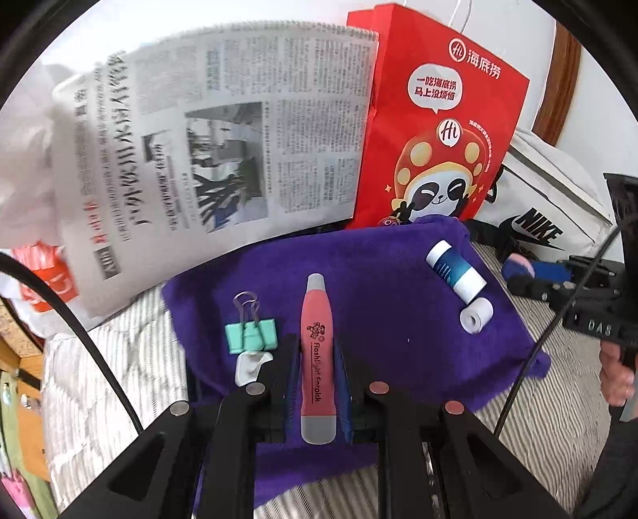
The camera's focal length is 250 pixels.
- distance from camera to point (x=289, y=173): 20.6 cm
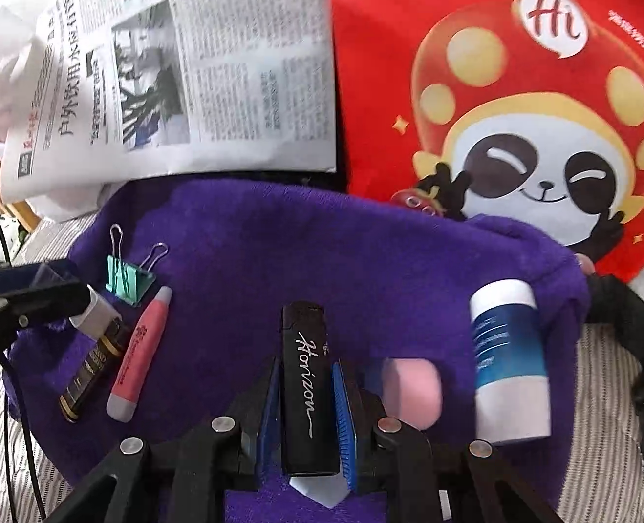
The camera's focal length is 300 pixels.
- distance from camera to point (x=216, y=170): 18.5 cm
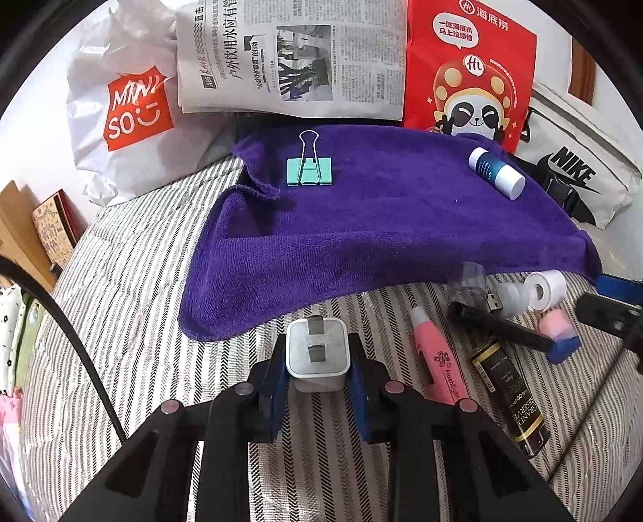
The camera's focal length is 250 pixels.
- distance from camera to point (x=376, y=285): 14.6 cm
